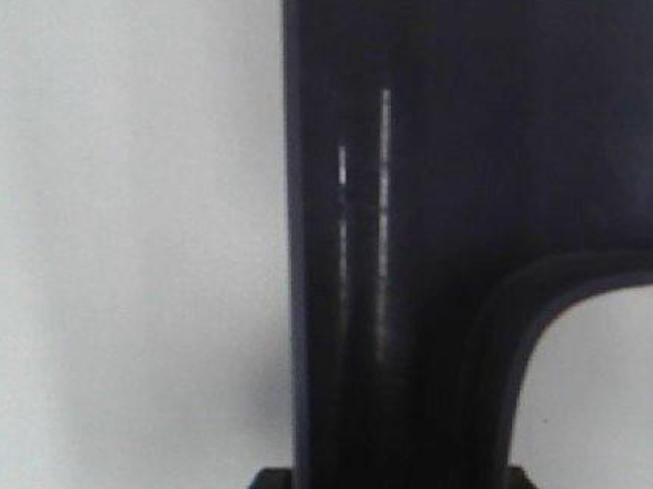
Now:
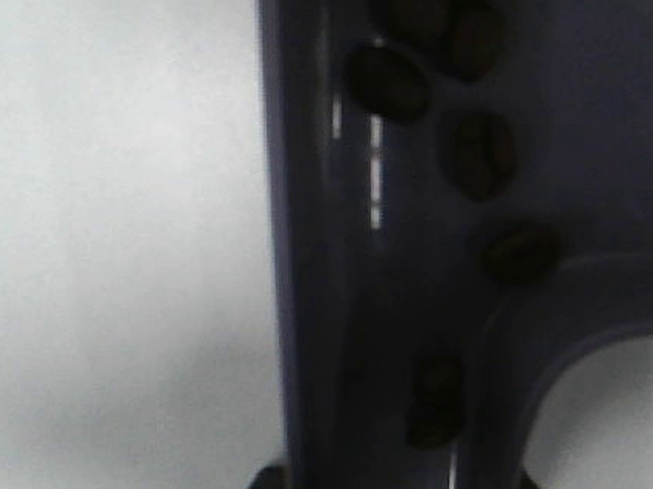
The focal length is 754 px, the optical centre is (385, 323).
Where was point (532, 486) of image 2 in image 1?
on the gripper
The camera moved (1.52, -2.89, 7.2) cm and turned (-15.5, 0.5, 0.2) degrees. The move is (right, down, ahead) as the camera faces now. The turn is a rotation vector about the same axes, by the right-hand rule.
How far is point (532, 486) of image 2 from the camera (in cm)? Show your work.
Same point in image 1: it moves with the camera, so can't triangulate
Estimated depth ≈ 10.8 cm
